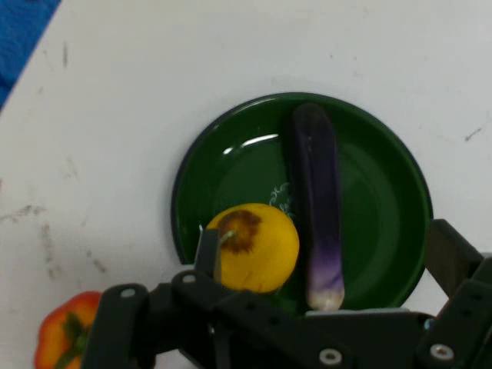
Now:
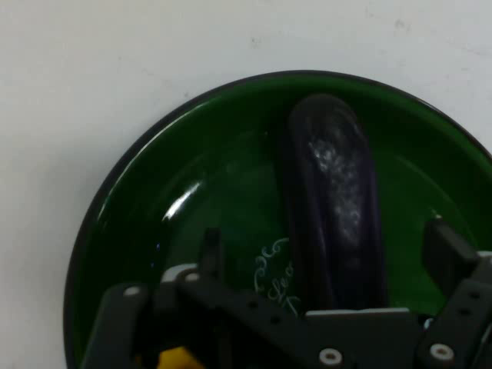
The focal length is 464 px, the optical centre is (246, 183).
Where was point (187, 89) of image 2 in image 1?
[240, 102]
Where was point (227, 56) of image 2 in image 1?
[262, 86]
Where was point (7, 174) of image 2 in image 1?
[141, 140]
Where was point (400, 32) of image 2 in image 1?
[358, 78]
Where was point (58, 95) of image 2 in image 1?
[169, 101]
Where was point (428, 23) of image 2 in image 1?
[374, 74]
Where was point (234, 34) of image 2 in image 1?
[267, 74]
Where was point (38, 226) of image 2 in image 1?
[158, 168]
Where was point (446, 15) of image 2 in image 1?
[384, 70]
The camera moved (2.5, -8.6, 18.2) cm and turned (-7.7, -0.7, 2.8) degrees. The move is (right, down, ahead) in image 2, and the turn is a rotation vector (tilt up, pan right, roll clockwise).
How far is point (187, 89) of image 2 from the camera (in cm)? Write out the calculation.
Same point in image 1: (240, 102)
Lens distortion: small
Corrected for the turn = (240, 102) rotated by (7.7, 0.7, -2.8) degrees = (240, 36)
Shift in x = 240 - 187 = 53 px
Pixels from centre = 240 - 246 = -6 px
Depth = (focal length * move right - pixels from centre * move ahead) / shift = (464 * 2.5 - (-6) * 18.2) / 53 = (1160 - (-109.2)) / 53 = 1269.2 / 53 = 23.9 cm
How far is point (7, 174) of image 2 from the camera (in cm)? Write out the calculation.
Same point in image 1: (141, 140)
Lens distortion: small
Corrected for the turn = (141, 140) rotated by (7.7, 0.7, -2.8) degrees = (141, 81)
Shift in x = 141 - 7 = 134 px
Pixels from centre = 141 - 246 = -105 px
Depth = (focal length * move right - pixels from centre * move ahead) / shift = (464 * 2.5 - (-105) * 18.2) / 134 = (1160 - (-1911)) / 134 = 3071 / 134 = 22.9 cm
